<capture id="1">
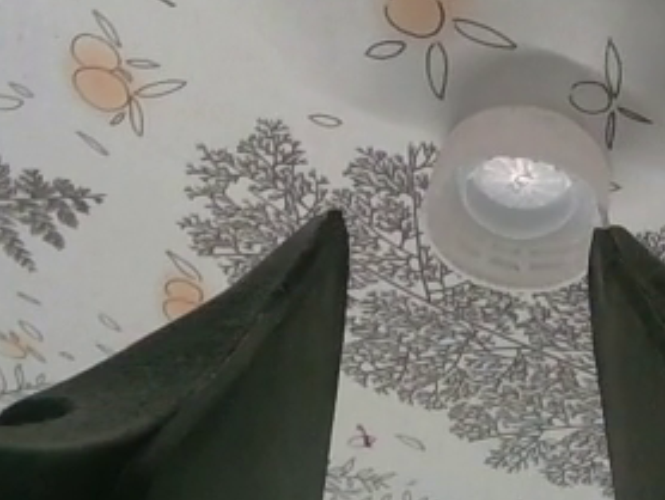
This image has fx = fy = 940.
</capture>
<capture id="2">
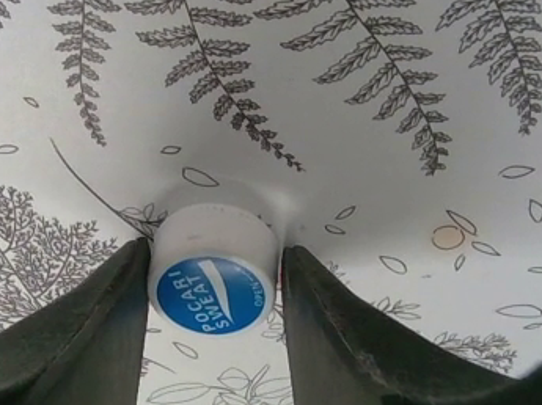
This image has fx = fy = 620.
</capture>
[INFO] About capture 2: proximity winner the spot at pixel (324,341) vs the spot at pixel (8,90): The spot at pixel (324,341)
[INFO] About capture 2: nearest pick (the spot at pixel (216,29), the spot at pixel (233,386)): The spot at pixel (216,29)
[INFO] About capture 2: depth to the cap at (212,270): 13.2cm
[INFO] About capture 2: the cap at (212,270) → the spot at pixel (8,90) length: 5.7cm
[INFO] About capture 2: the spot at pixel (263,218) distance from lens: 14.4cm
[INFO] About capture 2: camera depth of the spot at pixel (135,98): 12.5cm
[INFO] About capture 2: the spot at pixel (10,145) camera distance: 13.3cm
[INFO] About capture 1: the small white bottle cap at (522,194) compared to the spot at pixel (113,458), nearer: The spot at pixel (113,458)
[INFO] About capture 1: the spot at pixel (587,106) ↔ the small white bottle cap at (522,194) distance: 2.1cm
